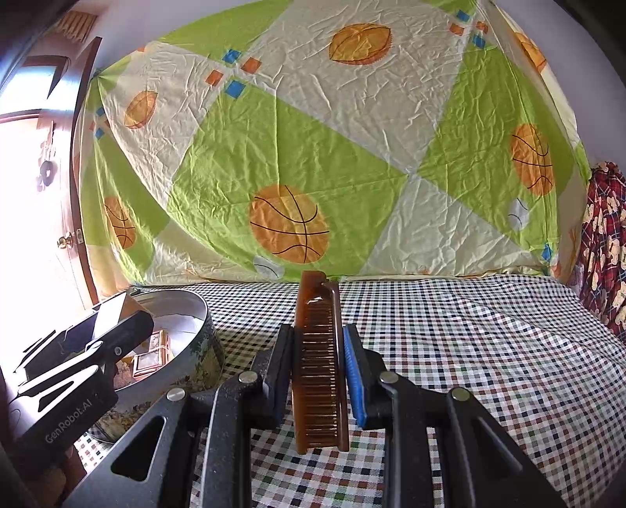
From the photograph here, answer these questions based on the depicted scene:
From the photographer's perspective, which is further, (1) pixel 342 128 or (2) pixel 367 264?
(2) pixel 367 264

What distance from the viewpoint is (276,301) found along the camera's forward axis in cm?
44.0

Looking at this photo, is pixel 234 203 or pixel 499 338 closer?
pixel 499 338

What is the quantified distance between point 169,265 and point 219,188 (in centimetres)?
26.2

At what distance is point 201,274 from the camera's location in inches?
21.66

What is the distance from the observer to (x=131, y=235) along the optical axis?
20.77 inches

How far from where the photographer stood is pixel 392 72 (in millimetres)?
327

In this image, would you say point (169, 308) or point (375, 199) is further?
point (375, 199)

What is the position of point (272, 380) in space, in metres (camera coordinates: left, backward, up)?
(0.015, -0.076, -0.039)

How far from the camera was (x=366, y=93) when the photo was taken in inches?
13.84

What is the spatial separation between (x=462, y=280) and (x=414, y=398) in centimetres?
43.7

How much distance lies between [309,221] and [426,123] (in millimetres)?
297

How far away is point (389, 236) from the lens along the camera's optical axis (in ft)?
1.426

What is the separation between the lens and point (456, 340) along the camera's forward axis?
0.863ft

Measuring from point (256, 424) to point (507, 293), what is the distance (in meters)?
0.453

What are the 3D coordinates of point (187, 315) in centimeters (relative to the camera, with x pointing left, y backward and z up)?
(21.3, -35.4, -7.8)

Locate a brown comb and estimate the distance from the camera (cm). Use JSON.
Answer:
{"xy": [319, 364], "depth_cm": 10.6}

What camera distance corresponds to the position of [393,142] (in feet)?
1.231
